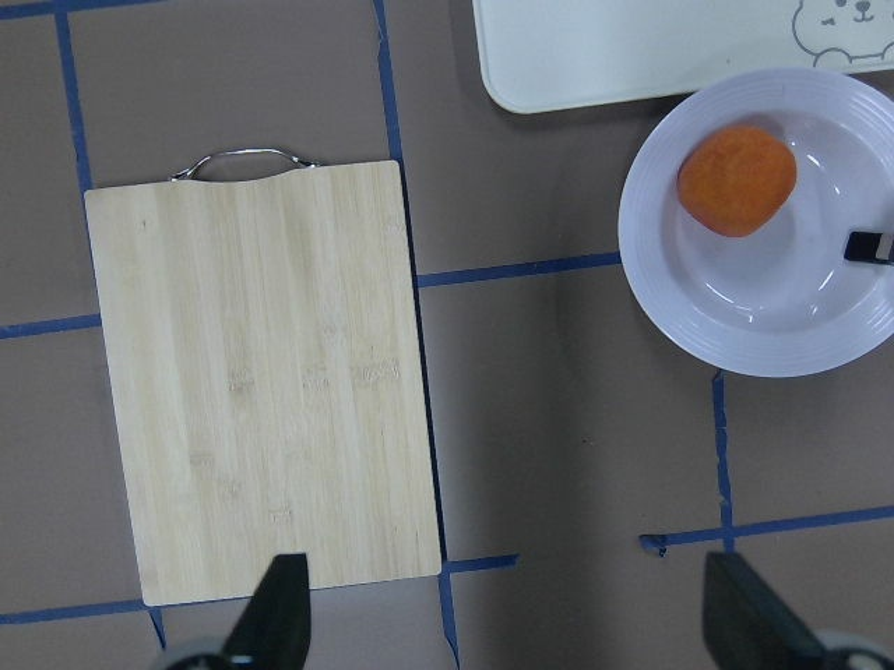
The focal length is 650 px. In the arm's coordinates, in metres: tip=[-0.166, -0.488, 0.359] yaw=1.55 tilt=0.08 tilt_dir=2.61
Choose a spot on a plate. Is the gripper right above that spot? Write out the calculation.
Plate: at (768, 303)
Where the gripper would land: (453, 388)
Offset right in the picture ≈ 0.255 m
Offset up in the picture ≈ 0.063 m
Picture right, in the arm's axes = (cos(yaw), sin(yaw)) = (cos(1.55), sin(1.55)) = (0.021, 1.000)
Picture up, in the arm's axes = (-sin(yaw), cos(yaw)) = (-1.000, 0.021)
Move = offset right * picture right + offset up * picture up = 0.255 * (0.021, 1.000) + 0.063 * (-1.000, 0.021) = (-0.058, 0.256) m
Goal = tip + move = (-0.166, -0.488) + (-0.058, 0.256) = (-0.224, -0.232) m
Length of the move = sqrt((-0.058)^2 + 0.256^2) = 0.262 m
Lined up (within 0.02 m)? 0.262 >= 0.02, so no
